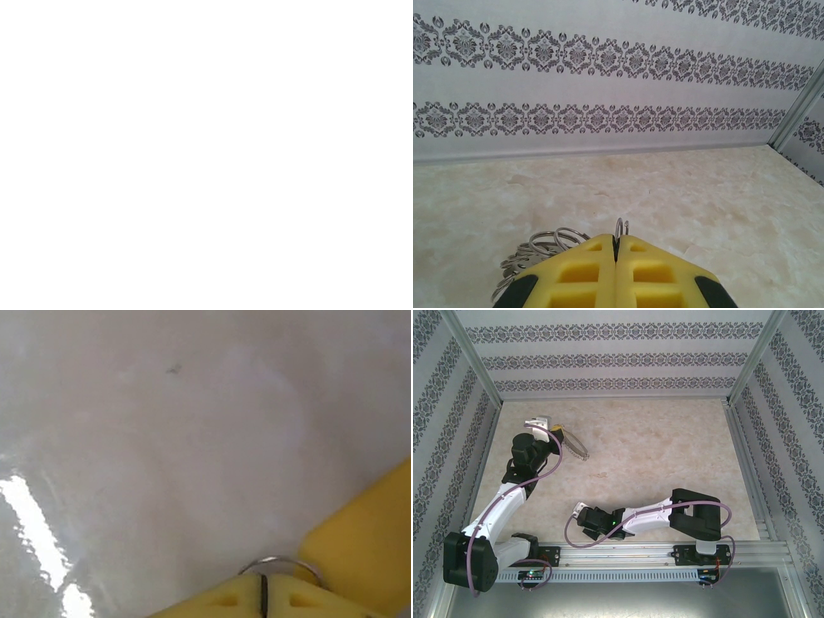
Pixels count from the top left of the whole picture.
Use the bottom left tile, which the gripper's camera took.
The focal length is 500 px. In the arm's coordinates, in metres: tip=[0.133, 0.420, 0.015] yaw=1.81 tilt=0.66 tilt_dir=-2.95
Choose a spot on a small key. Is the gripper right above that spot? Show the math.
Small key: at (405, 525)
Going straight down, the gripper lands at: (265, 597)
Gap right in the image ≈ 0.028 m
Gap up in the image ≈ 0.014 m
Image right, in the arm's axes = (cos(yaw), sin(yaw)) = (cos(1.81), sin(1.81)) = (-0.237, 0.972)
Image up, in the arm's axes = (-sin(yaw), cos(yaw)) = (-0.972, -0.237)
Move = gap right × image right + gap up × image up = 0.028 × (-0.237, 0.972) + 0.014 × (-0.972, -0.237) = (-0.020, 0.024) m
New position = tip + move = (0.133, 0.420) + (-0.020, 0.024) = (0.113, 0.444) m
Length of the move = √((-0.020)² + 0.024²) = 0.031 m
Lined up (within 0.02 m)? 0.031 ≥ 0.02, so no
